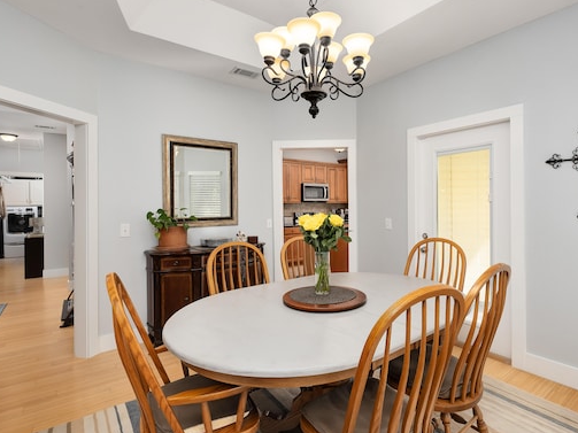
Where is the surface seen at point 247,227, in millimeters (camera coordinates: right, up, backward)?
(-446, -123, -3849)

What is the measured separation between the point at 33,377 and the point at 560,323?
384 cm

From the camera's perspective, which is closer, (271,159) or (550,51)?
(550,51)

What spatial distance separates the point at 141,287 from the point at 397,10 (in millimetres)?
3181

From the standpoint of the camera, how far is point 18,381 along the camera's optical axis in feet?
8.72

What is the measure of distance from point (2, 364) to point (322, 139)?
11.5 ft

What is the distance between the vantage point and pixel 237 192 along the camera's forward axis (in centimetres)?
375

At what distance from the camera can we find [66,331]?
12.0 feet

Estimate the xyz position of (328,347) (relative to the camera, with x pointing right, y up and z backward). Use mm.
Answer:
(147, -477, -1252)

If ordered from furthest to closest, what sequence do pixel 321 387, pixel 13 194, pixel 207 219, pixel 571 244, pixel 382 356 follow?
pixel 13 194 > pixel 207 219 > pixel 571 244 > pixel 321 387 > pixel 382 356

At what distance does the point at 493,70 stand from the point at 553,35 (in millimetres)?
436

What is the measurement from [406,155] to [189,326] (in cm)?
265

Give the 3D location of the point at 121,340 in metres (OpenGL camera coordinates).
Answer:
(-0.56, -0.42, -1.22)

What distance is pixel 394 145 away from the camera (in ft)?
11.3

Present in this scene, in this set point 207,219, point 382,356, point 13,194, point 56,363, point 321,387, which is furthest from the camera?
point 13,194

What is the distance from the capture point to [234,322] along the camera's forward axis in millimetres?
1539

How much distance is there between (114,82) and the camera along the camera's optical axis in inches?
123

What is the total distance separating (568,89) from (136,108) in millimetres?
3479

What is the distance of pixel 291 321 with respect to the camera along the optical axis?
154 centimetres

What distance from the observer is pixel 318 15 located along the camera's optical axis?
5.56 ft

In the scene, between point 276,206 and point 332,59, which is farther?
point 276,206

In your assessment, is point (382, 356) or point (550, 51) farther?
point (550, 51)

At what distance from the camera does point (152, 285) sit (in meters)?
3.17
